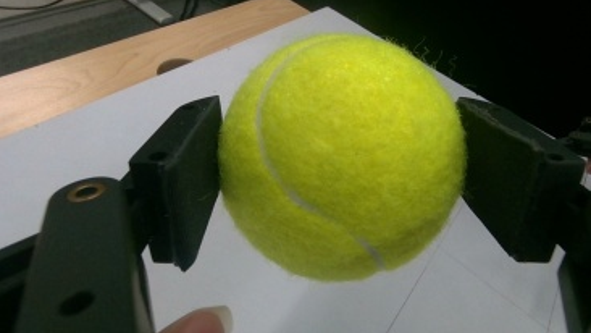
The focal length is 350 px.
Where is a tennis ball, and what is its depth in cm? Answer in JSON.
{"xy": [341, 151], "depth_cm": 8.4}
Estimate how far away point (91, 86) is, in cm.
34.9
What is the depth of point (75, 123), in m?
0.287
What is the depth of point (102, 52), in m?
0.387
